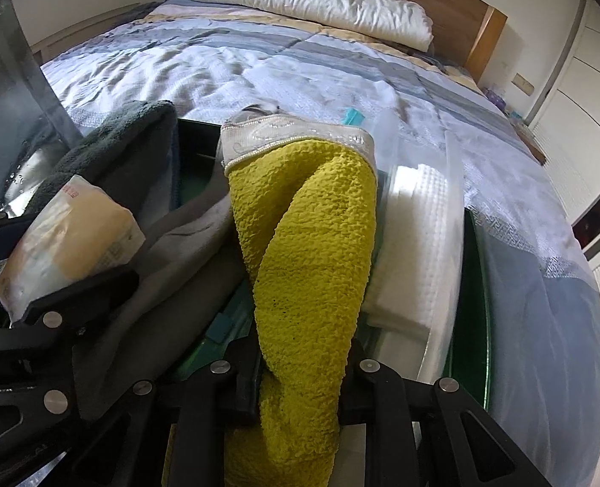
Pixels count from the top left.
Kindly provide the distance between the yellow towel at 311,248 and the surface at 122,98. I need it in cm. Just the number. 37.1
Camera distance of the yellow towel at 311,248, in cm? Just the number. 9.3
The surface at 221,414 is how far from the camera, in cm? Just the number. 6.2
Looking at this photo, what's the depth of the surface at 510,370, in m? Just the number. 0.151
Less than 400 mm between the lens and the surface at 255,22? No.
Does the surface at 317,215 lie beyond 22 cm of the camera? No.
